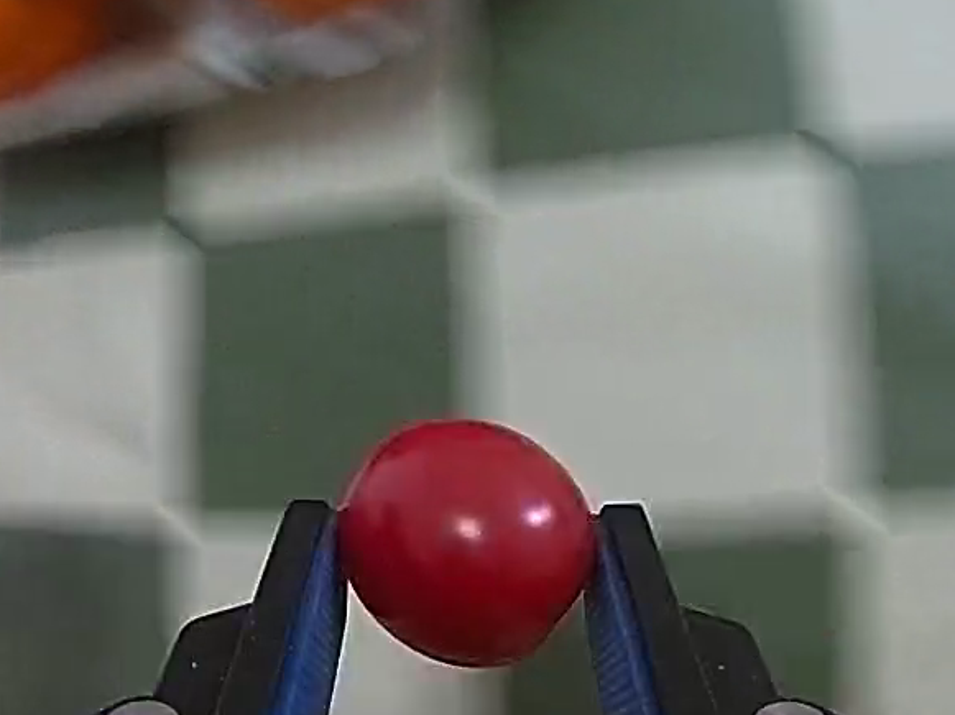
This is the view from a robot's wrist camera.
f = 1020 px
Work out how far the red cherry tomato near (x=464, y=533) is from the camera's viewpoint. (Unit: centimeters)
Approx. 11 centimeters.
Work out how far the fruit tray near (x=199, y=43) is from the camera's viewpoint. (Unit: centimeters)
Approx. 26 centimeters.
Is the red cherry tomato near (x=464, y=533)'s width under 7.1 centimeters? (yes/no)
Yes.
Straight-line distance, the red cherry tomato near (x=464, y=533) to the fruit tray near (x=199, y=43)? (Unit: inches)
Approx. 7 inches.
